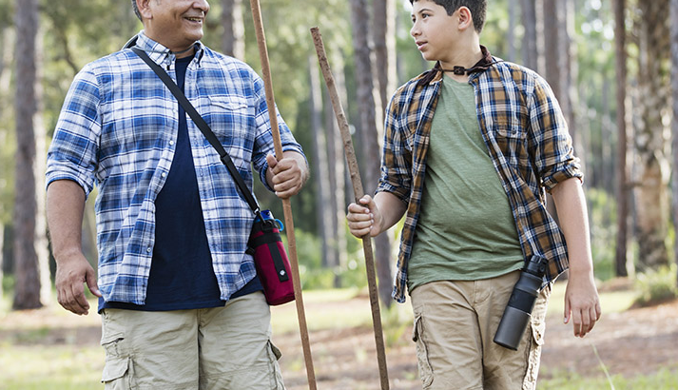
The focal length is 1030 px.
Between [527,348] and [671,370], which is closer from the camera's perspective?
[527,348]

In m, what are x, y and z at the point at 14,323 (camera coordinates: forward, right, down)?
(15.30, -4.79, 1.90)

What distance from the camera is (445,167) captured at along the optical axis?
3.63 m

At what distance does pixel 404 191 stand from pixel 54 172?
1.25 metres

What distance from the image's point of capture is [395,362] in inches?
374

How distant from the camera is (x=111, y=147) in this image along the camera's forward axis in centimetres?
350

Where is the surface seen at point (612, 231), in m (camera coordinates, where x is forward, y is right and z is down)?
(39.85, 10.53, 1.40)

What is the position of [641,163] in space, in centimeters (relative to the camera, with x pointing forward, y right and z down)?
(1568, 458, -48)

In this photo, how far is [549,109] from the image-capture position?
3.59m

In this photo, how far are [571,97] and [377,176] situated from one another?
11748 mm

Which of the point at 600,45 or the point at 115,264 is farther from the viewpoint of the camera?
the point at 600,45

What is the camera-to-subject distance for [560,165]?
358cm

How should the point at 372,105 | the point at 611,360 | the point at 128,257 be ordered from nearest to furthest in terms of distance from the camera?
the point at 128,257 < the point at 611,360 < the point at 372,105

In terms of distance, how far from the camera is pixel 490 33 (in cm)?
4131

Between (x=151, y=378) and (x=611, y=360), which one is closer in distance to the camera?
(x=151, y=378)

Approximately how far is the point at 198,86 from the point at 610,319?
9.26 meters

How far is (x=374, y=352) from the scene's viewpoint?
34.0ft

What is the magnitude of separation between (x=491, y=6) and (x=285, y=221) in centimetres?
3595

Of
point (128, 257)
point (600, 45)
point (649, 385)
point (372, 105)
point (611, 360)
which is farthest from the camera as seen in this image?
point (600, 45)

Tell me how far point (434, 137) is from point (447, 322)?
2.13 ft

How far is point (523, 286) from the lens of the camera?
3509 mm

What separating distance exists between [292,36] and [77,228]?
20.4 meters

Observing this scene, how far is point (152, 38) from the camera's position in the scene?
12.0ft
